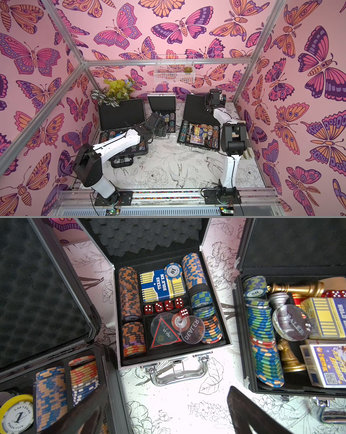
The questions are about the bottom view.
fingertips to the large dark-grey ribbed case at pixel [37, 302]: 8.1 inches left / 1.2 inches up / 4.9 inches forward
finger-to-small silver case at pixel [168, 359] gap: 4.4 inches
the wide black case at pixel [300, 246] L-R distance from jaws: 9.5 inches right
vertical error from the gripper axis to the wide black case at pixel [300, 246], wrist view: 4.2 inches up
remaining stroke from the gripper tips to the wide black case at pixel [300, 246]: 7.6 inches
